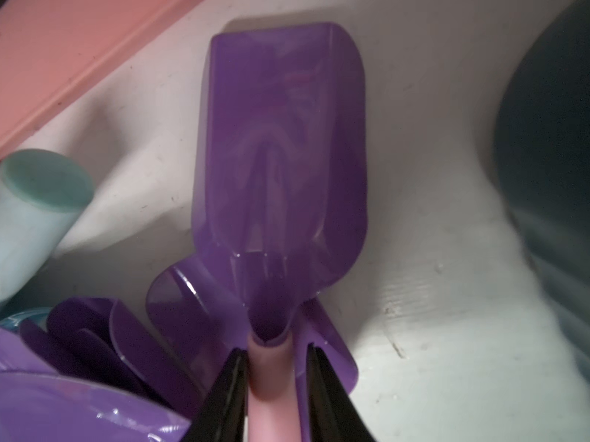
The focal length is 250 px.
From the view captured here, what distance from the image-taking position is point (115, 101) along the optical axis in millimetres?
101

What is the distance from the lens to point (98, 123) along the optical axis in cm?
10.4

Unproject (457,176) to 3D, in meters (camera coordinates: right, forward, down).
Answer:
(0.058, 0.094, -0.015)

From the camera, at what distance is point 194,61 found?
0.095 meters

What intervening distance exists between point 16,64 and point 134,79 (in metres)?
0.059

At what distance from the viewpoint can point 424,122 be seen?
9.2 cm

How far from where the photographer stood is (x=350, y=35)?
89mm

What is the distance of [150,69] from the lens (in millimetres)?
97

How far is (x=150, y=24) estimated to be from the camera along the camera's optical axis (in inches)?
3.51

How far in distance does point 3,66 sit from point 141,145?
74 mm

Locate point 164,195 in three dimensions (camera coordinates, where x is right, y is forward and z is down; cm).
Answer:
(-6.0, 10.8, -1.1)

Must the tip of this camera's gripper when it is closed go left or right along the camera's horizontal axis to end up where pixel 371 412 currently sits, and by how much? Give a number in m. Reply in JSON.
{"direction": "right", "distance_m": 0.043}

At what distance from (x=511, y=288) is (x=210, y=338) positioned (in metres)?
0.125

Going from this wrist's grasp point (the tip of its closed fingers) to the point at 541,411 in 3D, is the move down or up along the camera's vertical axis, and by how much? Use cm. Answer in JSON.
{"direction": "down", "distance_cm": 2.2}

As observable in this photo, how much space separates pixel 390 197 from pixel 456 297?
1.81 inches

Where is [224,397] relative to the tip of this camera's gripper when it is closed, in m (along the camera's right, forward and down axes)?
(-0.012, -0.027, -0.003)

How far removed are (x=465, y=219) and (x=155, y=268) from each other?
13.5 cm

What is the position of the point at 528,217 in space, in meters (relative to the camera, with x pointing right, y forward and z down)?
(0.074, 0.086, -0.001)

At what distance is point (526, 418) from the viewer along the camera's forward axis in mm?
110

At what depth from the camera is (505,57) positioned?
0.084 meters

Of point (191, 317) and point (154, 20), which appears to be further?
point (191, 317)

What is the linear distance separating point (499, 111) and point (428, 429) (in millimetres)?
126

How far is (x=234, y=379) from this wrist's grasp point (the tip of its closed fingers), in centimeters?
2.3

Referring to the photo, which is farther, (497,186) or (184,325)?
(184,325)
